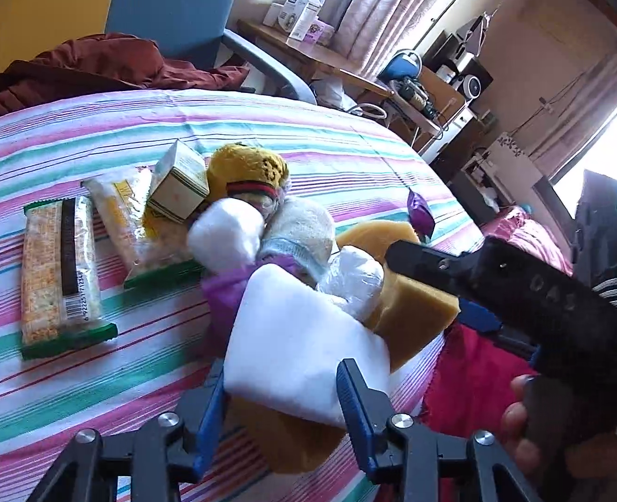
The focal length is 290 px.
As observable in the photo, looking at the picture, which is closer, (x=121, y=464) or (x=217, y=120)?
(x=121, y=464)

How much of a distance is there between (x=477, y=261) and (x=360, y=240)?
4.50 inches

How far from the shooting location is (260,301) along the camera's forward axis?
116mm

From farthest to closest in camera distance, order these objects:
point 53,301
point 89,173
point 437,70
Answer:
point 437,70, point 89,173, point 53,301

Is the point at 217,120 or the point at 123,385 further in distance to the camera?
the point at 217,120

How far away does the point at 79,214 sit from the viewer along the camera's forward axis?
148 mm

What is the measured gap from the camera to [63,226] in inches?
5.34

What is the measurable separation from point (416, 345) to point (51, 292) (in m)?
0.222

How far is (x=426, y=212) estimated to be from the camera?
0.398 metres

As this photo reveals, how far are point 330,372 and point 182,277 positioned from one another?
12.3cm

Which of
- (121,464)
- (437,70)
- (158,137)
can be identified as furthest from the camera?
(437,70)

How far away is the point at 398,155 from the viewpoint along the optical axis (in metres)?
0.580

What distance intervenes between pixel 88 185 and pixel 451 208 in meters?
0.628

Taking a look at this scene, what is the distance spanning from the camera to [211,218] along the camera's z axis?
160mm

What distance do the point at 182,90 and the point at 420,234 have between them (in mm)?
411

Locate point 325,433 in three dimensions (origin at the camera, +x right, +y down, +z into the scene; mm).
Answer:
(11, 93, 127)

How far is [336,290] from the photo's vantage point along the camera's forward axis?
17.6 centimetres

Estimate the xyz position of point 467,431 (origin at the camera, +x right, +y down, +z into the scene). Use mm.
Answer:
(156, 161, 200)

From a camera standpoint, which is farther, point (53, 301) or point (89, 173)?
point (89, 173)

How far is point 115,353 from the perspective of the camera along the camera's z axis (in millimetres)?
132

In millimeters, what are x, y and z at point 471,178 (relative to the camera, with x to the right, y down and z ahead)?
(1531, -724, 2332)

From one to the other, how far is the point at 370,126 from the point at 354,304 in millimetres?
570

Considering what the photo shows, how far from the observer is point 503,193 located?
2.218 m
